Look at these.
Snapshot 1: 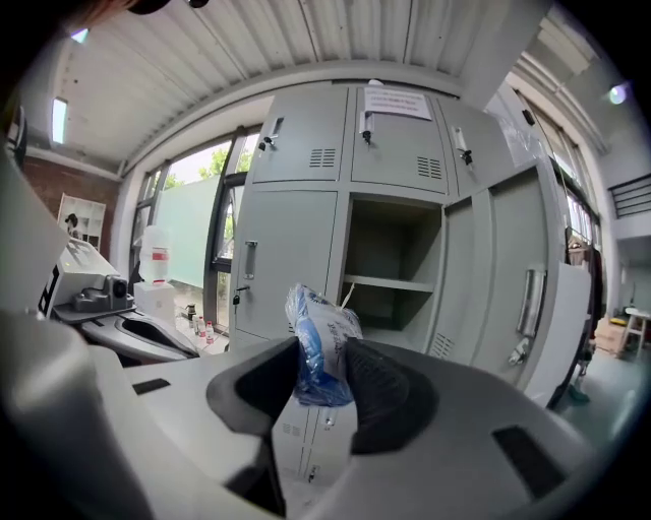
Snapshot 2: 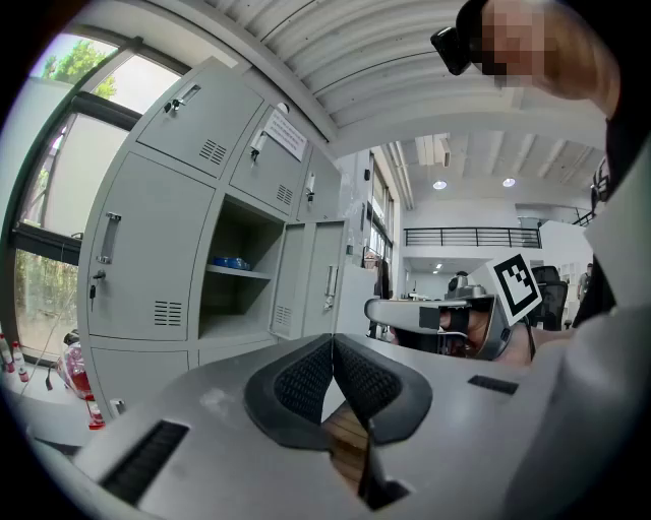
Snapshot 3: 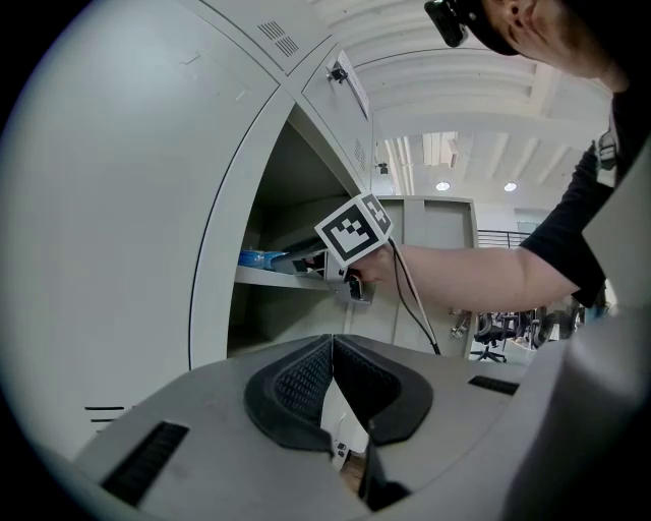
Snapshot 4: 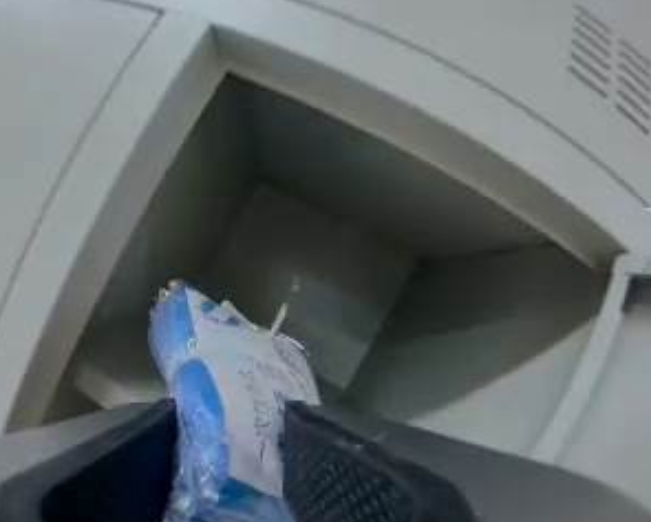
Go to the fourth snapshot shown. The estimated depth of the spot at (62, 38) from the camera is 126 millimetres.
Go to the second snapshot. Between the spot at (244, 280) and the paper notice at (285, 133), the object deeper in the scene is the spot at (244, 280).
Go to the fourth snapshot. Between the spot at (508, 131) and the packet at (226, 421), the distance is 168 millimetres.
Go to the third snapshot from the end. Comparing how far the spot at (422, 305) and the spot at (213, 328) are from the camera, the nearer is the spot at (422, 305).
